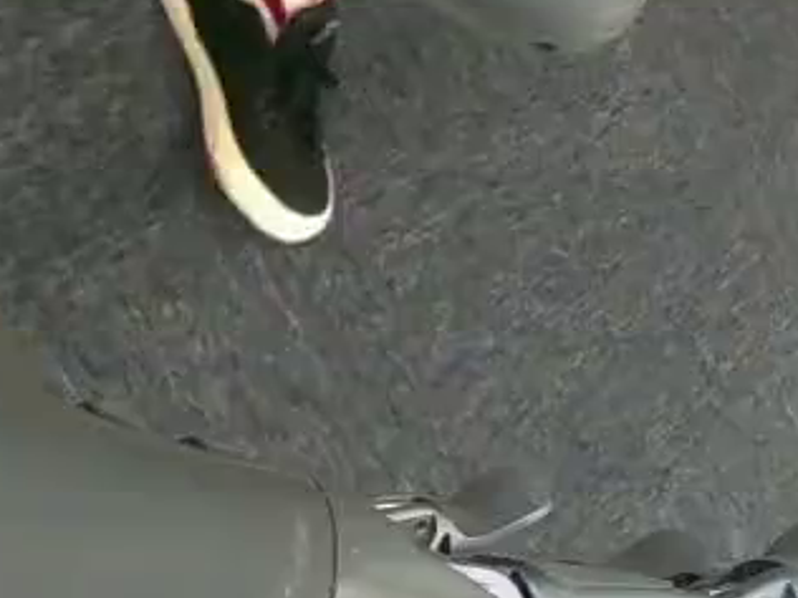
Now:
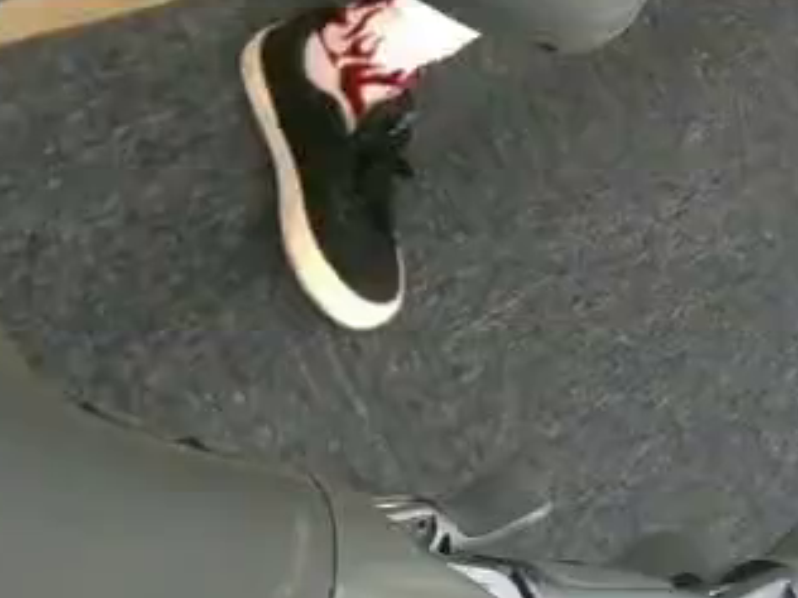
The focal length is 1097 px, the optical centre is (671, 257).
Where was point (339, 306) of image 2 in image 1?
[268, 219]
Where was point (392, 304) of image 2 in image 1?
[322, 216]
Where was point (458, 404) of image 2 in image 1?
[392, 317]
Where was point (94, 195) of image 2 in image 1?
[7, 108]
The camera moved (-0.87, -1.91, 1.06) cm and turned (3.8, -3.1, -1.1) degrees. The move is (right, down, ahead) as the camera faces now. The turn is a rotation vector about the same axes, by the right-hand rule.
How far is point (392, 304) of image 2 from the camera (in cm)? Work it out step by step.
Match in image 1: (322, 216)
Lens distortion: small
Without the rotation = (322, 216) rotated by (-3.8, 3.1, 1.1) degrees = (387, 283)
Parallax in y = 283 - 304 = -21 px
Pixels from centre = 283 - 257 = 26 px
Depth = (focal length * move down - pixels from centre * move ahead) / parallax = (1097 * (-1.91) - 26 * 1.06) / (-21) = (-2095.27 - 27.56) / (-21) = -2122.83 / (-21) = 101.1 cm
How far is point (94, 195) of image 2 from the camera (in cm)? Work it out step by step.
Match in image 1: (7, 108)
Lens distortion: small
Without the rotation = (7, 108) rotated by (-3.8, 3.1, 1.1) degrees = (92, 173)
Parallax in y = 173 - 195 = -22 px
Pixels from centre = 173 - 257 = -84 px
Depth = (focal length * move down - pixels from centre * move ahead) / parallax = (1097 * (-1.91) - (-84) * 1.06) / (-22) = (-2095.27 - (-89.04)) / (-22) = -2006.23 / (-22) = 91.2 cm
